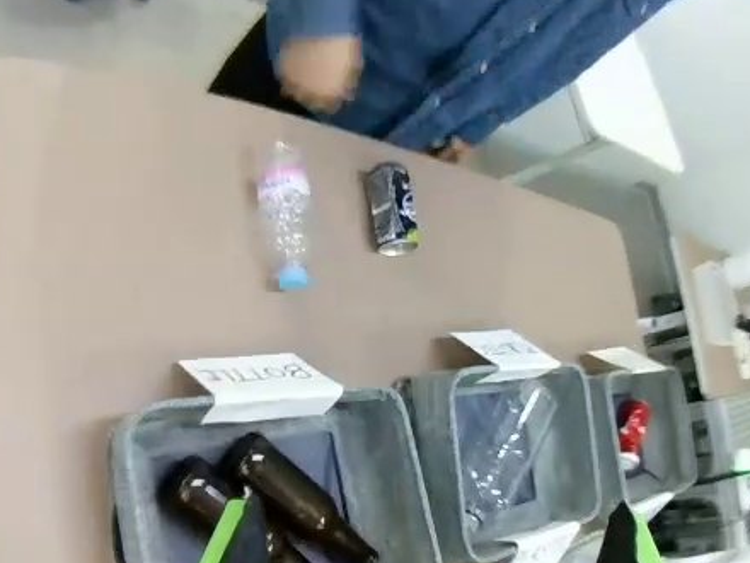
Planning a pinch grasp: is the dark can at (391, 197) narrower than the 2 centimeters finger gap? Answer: no
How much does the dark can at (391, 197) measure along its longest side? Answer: 11.8 centimeters
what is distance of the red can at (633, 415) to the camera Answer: 104.6 centimeters
